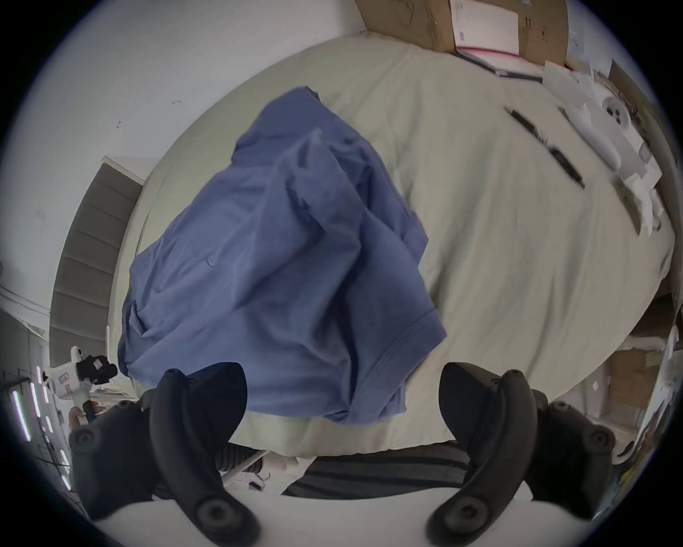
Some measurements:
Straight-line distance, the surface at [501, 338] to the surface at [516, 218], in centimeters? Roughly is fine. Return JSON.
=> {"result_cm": 11}
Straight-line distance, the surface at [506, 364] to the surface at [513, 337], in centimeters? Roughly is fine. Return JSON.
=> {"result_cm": 2}
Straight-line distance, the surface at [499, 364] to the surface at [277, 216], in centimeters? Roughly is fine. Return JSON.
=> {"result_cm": 24}
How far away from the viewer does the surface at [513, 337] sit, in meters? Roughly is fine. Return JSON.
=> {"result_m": 0.12}
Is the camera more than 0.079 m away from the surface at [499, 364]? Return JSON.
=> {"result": true}
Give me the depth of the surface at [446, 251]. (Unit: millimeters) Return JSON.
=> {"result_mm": 151}
